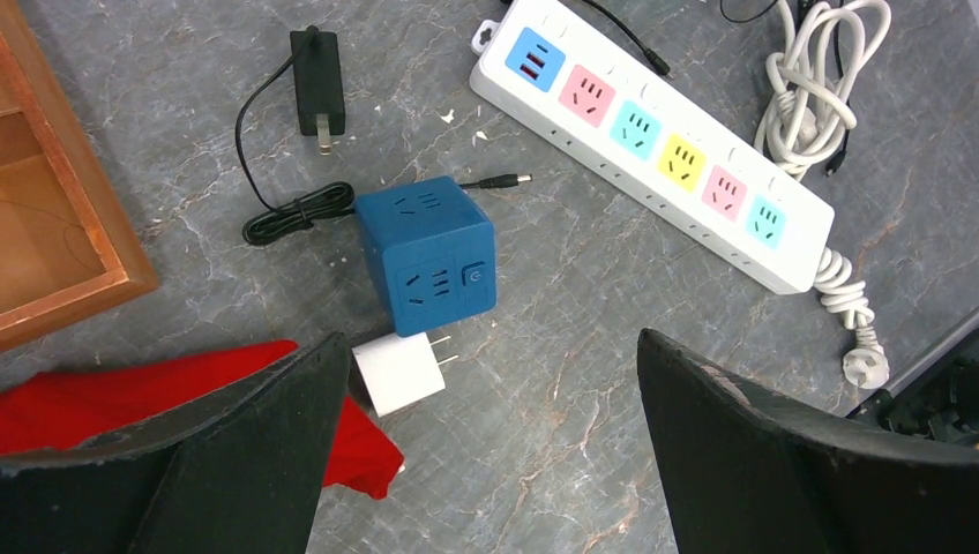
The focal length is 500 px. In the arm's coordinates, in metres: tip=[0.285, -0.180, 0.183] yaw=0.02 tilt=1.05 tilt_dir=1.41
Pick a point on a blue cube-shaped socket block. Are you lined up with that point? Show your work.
Blue cube-shaped socket block: pixel (428, 254)
Going straight down, the gripper lands at: (419, 345)
Offset right in the picture: about -0.003 m
Offset up in the picture: about 0.043 m
Picture right, in the arm's axes = (cos(yaw), sin(yaw)) = (cos(0.02), sin(0.02)) = (1.000, 0.020)
Picture up, in the arm's axes = (-sin(yaw), cos(yaw)) = (-0.020, 1.000)
Move = offset right * picture right + offset up * picture up = -0.003 * (1.000, 0.020) + 0.043 * (-0.020, 1.000) = (-0.004, 0.043) m
Target = tip + move = (0.285, -0.180) + (-0.004, 0.043) = (0.281, -0.137) m
Distance to move = sqrt((-0.004)^2 + 0.043^2) = 0.043 m
Lined up (within 0.02 m)? 0.043 >= 0.02, so no
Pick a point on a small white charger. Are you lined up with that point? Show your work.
Small white charger: pixel (398, 372)
Going straight down, the gripper lands at: (419, 345)
Offset right in the picture: about -0.011 m
Offset up in the picture: about -0.015 m
Picture right, in the arm's axes = (cos(yaw), sin(yaw)) = (cos(0.02), sin(0.02)) = (1.000, 0.020)
Picture up, in the arm's axes = (-sin(yaw), cos(yaw)) = (-0.020, 1.000)
Move = offset right * picture right + offset up * picture up = -0.011 * (1.000, 0.020) + (-0.015) * (-0.020, 1.000) = (-0.011, -0.015) m
Target = tip + move = (0.285, -0.180) + (-0.011, -0.015) = (0.274, -0.195) m
Distance to move = sqrt((-0.011)^2 + (-0.015)^2) = 0.019 m
Lined up (within 0.02 m)? 0.019 < 0.02, so yes
